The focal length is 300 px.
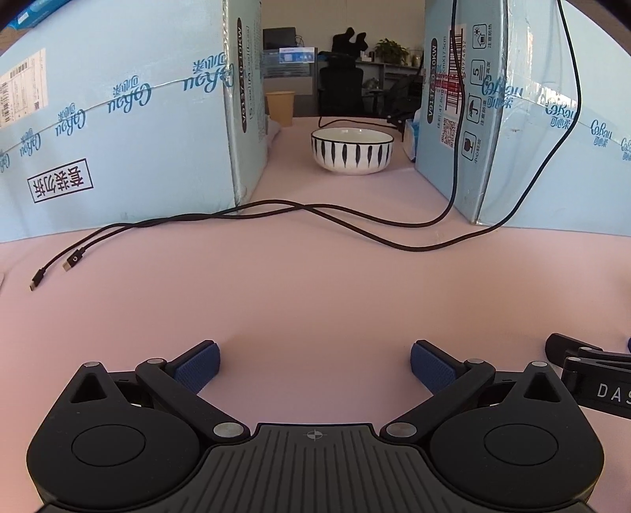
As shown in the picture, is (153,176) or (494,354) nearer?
(494,354)

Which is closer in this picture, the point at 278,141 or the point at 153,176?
the point at 153,176

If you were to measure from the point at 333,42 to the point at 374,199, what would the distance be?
3596 millimetres

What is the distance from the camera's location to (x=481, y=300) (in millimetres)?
183

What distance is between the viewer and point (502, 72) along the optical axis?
0.556 feet

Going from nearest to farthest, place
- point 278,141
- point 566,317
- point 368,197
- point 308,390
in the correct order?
point 308,390, point 566,317, point 368,197, point 278,141

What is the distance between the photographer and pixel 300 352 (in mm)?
154

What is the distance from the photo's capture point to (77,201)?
251mm

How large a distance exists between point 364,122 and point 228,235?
60.7 centimetres

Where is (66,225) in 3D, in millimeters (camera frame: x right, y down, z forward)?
(-315, -59, 267)

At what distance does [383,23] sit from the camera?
260.9 cm

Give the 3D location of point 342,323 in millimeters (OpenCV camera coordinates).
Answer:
(15, 30, 170)

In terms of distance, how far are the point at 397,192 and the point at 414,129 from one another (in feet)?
0.544

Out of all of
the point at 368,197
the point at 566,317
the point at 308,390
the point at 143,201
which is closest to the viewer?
the point at 308,390

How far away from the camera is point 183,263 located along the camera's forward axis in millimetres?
217

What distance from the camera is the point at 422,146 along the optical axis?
0.366 m

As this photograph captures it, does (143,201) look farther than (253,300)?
Yes

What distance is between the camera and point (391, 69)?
285.8 cm

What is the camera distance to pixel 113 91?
185mm

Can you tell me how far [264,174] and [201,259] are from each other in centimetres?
19.8

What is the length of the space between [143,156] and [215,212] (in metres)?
0.095

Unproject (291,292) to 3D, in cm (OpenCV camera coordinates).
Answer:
(-1.6, 1.3, 19.1)

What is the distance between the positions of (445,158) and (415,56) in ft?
12.318
